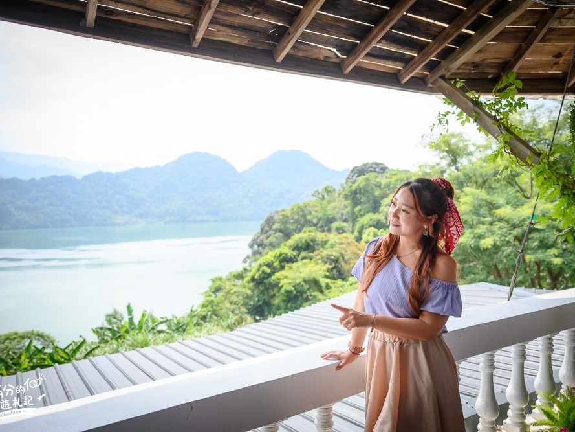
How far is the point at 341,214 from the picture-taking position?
21599mm

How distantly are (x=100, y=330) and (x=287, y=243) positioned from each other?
951 cm

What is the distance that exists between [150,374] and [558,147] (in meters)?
4.61

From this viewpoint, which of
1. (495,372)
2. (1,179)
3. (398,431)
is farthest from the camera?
(1,179)

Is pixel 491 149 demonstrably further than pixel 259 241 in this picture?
No

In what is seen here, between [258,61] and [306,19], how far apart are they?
379 mm

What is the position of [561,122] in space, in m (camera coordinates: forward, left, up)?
(9.98, -6.22, 2.13)

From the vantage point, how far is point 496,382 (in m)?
2.78

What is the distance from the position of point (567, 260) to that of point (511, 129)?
9623 mm

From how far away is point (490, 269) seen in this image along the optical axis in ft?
41.4

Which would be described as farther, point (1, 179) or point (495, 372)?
point (1, 179)

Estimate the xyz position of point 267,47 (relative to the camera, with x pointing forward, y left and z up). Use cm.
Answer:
(231, 11, 89)

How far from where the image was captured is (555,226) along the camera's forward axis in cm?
1065

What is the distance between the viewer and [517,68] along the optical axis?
9.56ft

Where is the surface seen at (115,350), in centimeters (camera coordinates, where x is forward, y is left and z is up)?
(867, 344, -269)

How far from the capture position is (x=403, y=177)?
65.9ft

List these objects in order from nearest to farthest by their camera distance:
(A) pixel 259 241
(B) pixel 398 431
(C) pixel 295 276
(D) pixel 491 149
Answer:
(B) pixel 398 431 < (D) pixel 491 149 < (C) pixel 295 276 < (A) pixel 259 241

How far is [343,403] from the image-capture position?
3.07m

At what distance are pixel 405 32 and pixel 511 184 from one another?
35.3ft

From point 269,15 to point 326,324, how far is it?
5.30 meters

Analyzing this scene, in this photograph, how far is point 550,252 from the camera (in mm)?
10582

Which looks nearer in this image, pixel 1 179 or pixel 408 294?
pixel 408 294

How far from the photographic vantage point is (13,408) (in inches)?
171
